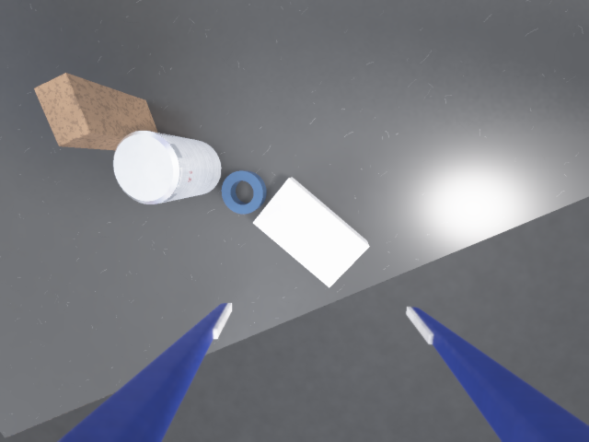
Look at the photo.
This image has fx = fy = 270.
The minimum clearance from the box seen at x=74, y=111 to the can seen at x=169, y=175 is 2.4 cm.
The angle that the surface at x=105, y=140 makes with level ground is 90°.
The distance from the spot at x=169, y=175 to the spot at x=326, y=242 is 19.4 cm.
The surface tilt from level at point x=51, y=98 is 0°.
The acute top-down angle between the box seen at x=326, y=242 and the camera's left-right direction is 40°.
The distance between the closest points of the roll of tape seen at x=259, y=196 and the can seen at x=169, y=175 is 1.2 cm.
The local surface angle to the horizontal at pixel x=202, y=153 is 90°.
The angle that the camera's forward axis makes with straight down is 14°.
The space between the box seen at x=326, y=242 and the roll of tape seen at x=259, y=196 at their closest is 0.8 cm.
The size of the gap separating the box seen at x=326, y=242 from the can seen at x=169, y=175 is 7.4 cm.
